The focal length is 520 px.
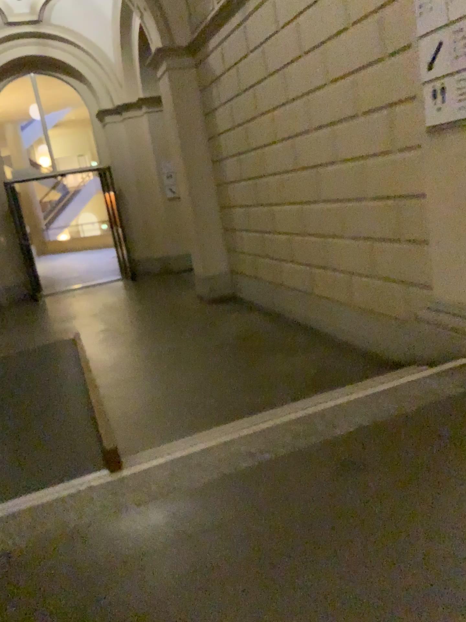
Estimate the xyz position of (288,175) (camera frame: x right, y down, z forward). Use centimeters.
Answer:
(51, -115, 466)

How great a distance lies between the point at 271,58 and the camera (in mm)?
4438

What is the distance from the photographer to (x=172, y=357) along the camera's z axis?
188 inches

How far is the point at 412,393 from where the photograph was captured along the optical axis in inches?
94.6

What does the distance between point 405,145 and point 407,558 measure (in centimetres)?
239

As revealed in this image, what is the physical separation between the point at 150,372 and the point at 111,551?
283 cm

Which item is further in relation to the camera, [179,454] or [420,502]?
[179,454]

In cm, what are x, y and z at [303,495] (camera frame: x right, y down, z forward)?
(24, 65, 178)

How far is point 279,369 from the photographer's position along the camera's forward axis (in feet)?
13.4

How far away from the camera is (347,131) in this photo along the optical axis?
3.64 meters

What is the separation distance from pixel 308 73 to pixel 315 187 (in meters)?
0.86

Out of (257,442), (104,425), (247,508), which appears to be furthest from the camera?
(104,425)

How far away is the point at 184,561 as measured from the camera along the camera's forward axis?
1571 mm

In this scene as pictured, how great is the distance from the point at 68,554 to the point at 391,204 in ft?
8.95

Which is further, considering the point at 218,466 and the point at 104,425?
the point at 104,425

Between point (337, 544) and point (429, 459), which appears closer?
point (337, 544)

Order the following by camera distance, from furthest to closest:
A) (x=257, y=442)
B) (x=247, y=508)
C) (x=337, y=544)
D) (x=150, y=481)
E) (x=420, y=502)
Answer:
(x=257, y=442)
(x=150, y=481)
(x=247, y=508)
(x=420, y=502)
(x=337, y=544)

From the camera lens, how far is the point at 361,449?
6.57ft

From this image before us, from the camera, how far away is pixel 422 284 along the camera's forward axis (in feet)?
10.6

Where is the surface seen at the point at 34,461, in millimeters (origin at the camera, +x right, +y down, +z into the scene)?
(-935, 744, 2465)

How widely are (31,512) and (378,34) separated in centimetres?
311

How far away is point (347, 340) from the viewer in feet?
14.2

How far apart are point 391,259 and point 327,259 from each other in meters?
0.90
